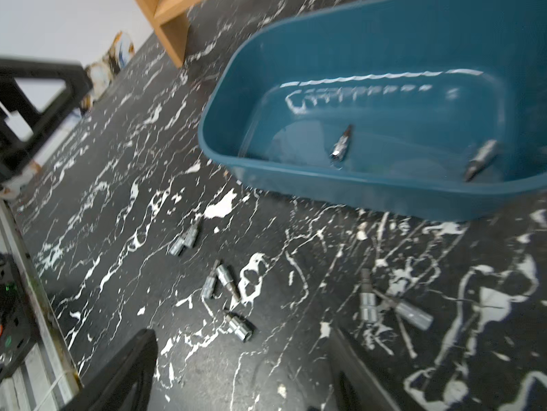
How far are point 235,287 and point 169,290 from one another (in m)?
0.076

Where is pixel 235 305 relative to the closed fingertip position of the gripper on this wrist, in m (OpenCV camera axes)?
(-0.022, 0.031, 0.106)

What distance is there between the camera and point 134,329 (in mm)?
215

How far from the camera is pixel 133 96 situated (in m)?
0.427

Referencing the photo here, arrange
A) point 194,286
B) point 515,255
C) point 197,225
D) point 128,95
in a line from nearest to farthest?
point 515,255
point 194,286
point 197,225
point 128,95

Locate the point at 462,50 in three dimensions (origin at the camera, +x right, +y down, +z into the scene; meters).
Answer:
(0.155, -0.120, 0.217)

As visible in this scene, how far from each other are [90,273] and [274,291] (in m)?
0.244

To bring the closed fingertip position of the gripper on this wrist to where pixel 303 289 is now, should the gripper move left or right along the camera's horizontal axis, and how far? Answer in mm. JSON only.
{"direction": "right", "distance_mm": 35}

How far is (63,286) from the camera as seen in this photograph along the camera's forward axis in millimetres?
267

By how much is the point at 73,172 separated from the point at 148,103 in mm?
183

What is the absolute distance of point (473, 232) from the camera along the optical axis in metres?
0.179

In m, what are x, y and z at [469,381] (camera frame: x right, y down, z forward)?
(0.110, 0.094, 0.147)

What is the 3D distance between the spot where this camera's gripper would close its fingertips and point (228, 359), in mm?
112

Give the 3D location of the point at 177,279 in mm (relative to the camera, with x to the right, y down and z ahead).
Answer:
(-100, 72, 226)

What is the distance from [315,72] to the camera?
0.883ft

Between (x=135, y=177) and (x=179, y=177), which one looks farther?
(x=135, y=177)

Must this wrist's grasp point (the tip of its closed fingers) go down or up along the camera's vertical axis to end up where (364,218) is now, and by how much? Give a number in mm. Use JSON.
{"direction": "up", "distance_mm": 41}

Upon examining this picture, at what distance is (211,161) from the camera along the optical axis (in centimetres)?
28.4

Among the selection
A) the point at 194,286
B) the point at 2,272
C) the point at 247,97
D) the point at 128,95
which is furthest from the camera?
the point at 128,95

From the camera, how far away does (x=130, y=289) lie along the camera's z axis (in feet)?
0.774

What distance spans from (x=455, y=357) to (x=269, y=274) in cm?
12.6

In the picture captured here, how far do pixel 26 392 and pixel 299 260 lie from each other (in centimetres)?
33.2

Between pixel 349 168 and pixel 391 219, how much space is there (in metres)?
0.055

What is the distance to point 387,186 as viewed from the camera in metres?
0.142

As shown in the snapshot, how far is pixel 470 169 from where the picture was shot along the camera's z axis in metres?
0.189

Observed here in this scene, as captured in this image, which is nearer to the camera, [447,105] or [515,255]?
[515,255]

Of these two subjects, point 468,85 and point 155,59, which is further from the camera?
point 155,59
